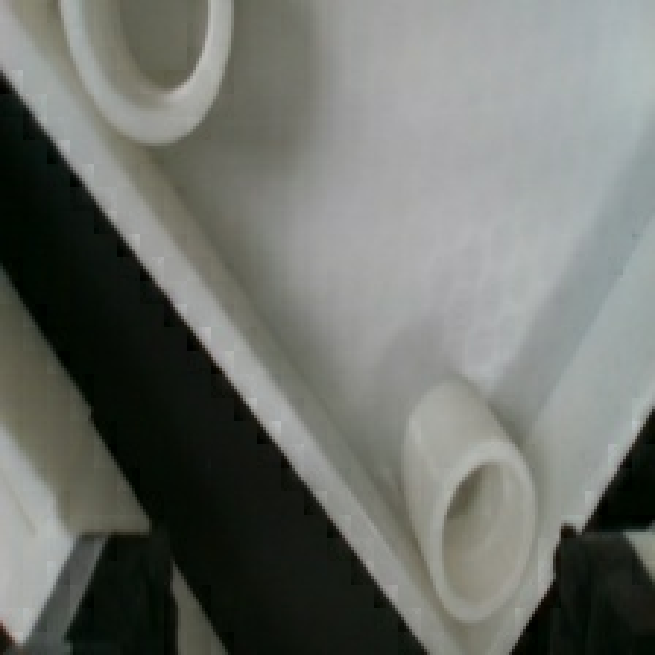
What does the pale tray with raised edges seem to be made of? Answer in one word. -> Plastic
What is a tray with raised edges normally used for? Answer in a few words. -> Holding or carrying things
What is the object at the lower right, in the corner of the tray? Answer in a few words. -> A short white hollow tube
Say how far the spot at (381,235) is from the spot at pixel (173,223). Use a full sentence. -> The actual distance between the spot at (381,235) and the spot at pixel (173,223) is close to 2.4 in.
